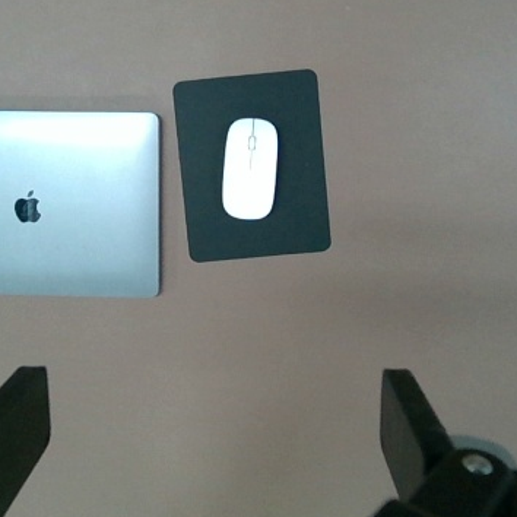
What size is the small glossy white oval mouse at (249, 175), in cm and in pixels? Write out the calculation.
Physical size ≈ 11.1 cm
Edges: (246, 219), (253, 119)
Size in pixels = √((253 − 246)² + (219 − 119)²) = 100 px
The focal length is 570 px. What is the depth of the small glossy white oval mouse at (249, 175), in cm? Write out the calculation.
Depth = focal length × physical size ÷ size in pixels = 570 × 11.1 ÷ 100 = 63.3 cm
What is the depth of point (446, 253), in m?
0.653
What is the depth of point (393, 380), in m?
0.145
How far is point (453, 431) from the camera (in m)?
0.668
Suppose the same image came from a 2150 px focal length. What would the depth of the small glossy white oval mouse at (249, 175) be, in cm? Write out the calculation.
Depth = focal length × physical size ÷ size in pixels = 2150 × 11.1 ÷ 100 = 238.7 cm
